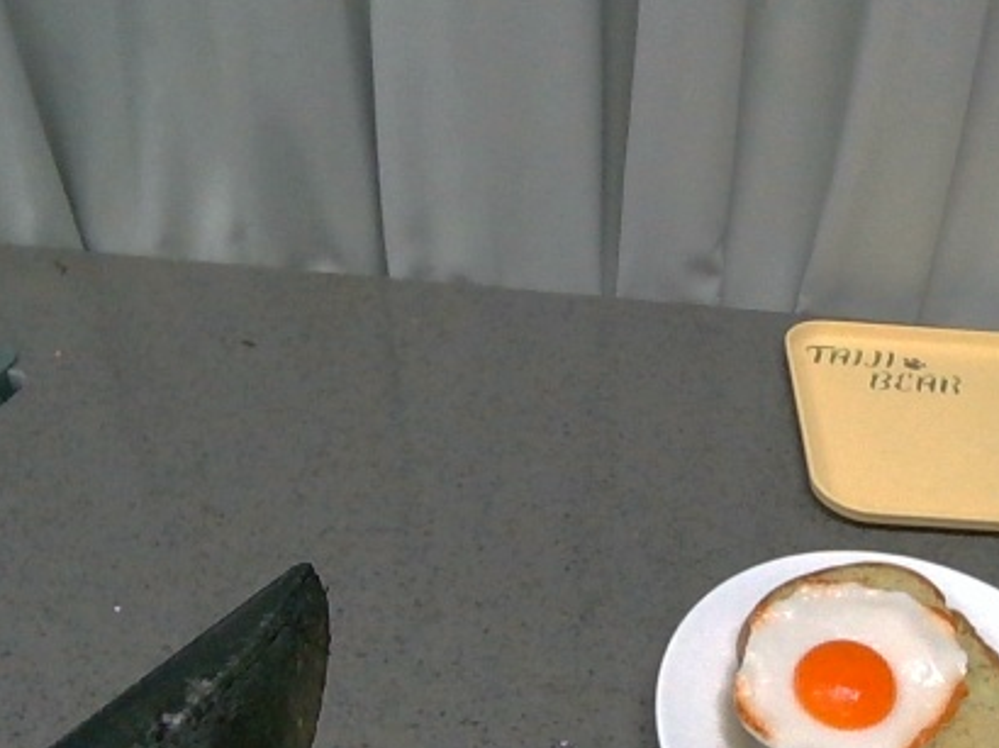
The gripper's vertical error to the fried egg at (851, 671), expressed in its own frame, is 20.7 cm down.
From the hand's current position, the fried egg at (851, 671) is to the right.
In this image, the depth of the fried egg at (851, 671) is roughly 38.0 cm.
